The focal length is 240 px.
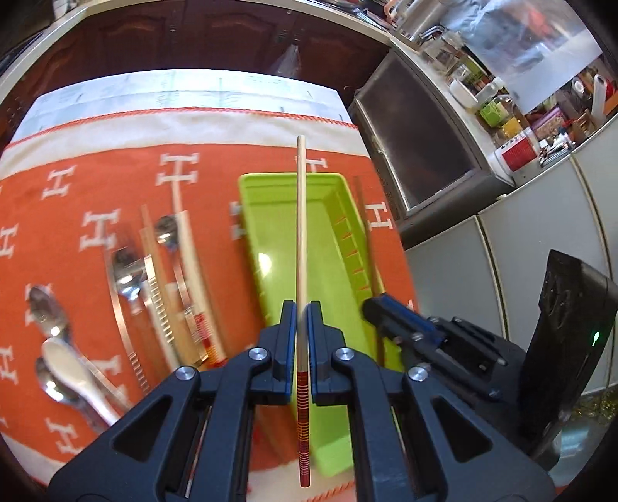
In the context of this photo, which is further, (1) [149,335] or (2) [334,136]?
(2) [334,136]

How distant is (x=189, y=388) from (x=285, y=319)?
5.4cm

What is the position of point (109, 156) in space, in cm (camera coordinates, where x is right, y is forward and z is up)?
(-23.8, 20.6, 10.6)

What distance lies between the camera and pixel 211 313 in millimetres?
199

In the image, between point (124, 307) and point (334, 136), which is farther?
point (334, 136)

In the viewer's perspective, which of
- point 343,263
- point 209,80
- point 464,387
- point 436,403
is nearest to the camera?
point 436,403

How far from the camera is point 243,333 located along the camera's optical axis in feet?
0.678

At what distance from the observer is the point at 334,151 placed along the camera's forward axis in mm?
343

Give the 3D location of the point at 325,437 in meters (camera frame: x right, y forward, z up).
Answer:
(0.024, 0.189, -0.209)

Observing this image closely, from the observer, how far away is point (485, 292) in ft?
1.565

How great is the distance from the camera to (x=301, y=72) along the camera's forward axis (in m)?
0.742

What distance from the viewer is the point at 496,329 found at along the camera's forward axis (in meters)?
0.430

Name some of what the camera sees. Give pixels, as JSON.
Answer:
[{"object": "pale chopstick", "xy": [301, 216]}, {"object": "orange cloth", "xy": [96, 185]}]

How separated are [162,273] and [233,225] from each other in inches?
3.51

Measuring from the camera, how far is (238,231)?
0.792ft

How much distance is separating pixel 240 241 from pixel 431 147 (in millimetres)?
643

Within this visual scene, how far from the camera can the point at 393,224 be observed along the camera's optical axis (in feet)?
1.102

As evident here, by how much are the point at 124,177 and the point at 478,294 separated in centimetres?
76.3
